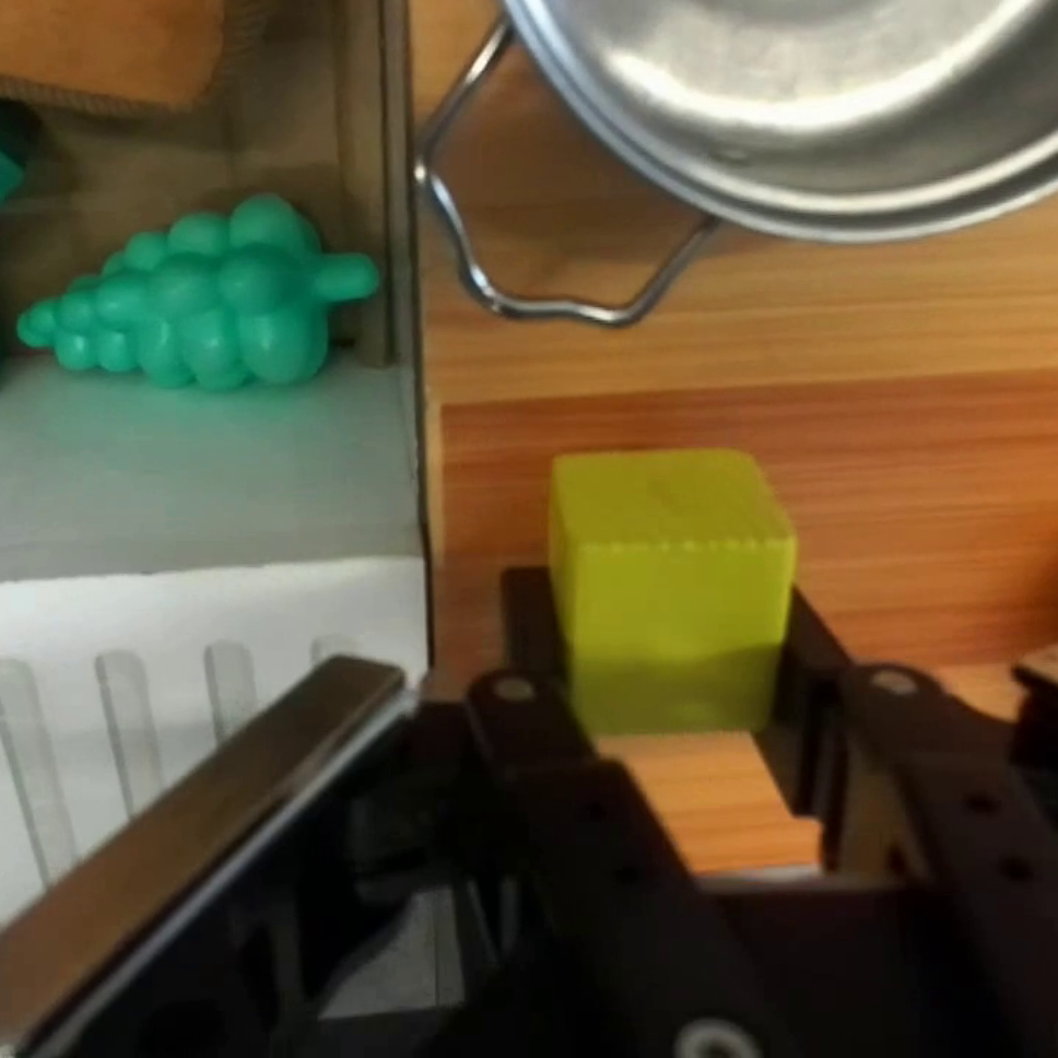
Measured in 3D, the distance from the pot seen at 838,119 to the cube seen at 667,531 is 6.0 cm.
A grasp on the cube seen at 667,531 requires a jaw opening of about 3.1 cm.
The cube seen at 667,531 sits 14.3 cm from the camera.
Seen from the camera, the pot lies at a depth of 14.4 cm.
